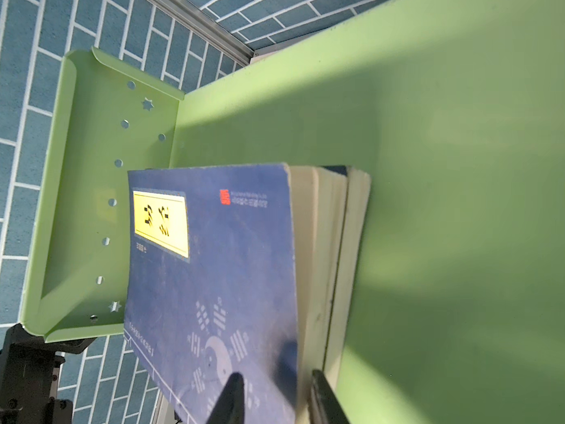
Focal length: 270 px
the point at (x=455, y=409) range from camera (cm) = 8.2
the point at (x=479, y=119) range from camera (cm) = 9.2
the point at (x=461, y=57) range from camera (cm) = 9.9
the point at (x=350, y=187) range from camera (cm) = 10.2
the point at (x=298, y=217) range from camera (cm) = 8.5
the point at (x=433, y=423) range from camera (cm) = 8.5
